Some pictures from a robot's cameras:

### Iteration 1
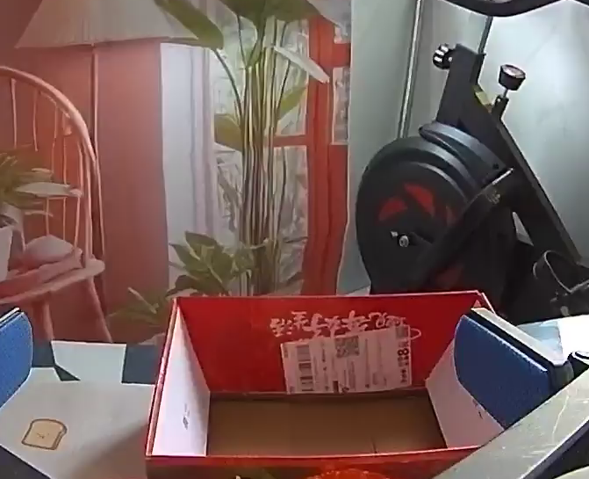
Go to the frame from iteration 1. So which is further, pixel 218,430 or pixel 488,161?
Pixel 488,161 is deeper.
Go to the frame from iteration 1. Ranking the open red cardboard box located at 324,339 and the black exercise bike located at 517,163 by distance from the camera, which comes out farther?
The black exercise bike is the more distant one.

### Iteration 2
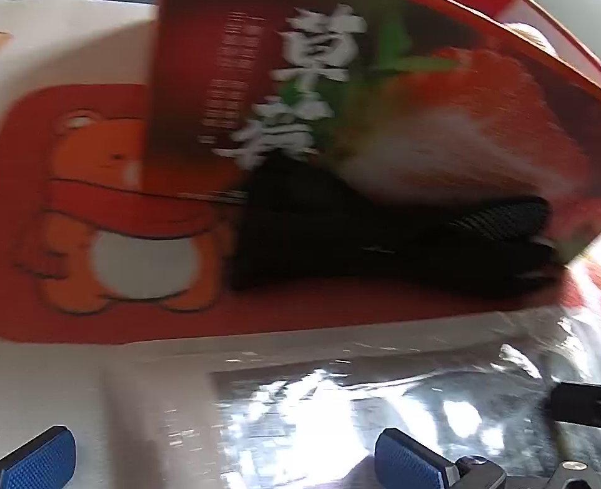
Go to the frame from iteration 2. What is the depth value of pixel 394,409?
Its depth is about 18.4 cm.

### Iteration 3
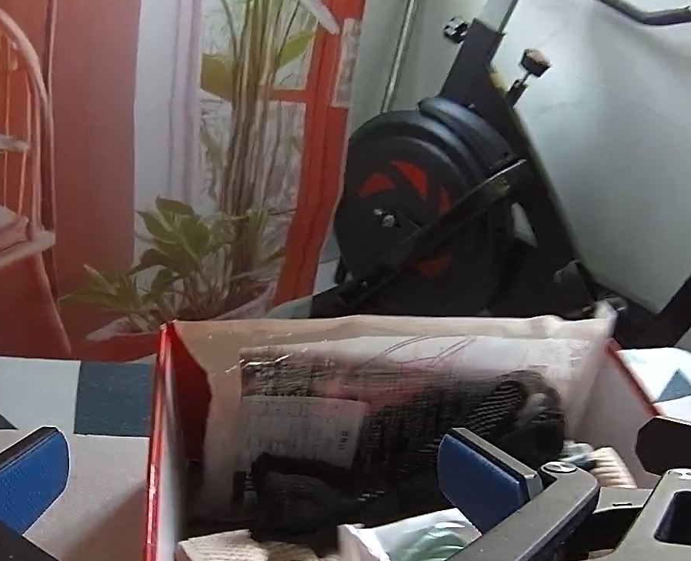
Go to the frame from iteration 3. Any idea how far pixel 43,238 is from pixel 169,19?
It's about 32.7 cm.
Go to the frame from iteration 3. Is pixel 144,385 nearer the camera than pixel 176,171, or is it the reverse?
Pixel 144,385 is closer to the camera.
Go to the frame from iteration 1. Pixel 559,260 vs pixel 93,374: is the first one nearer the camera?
no
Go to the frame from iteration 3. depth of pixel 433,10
Looks like 133.4 cm.
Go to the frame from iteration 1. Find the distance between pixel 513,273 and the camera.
Estimated at 136.2 cm.
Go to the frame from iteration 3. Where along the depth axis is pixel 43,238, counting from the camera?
The depth is 67.0 cm.
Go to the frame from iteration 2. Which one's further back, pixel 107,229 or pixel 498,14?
The more distant is pixel 498,14.
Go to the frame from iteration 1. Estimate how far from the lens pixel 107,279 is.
Looks like 107.3 cm.
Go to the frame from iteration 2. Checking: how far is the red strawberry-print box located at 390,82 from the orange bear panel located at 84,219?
I get 14.7 cm.
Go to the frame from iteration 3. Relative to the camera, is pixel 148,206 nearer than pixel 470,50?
yes
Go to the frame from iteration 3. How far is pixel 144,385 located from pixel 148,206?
Close to 37.8 cm.
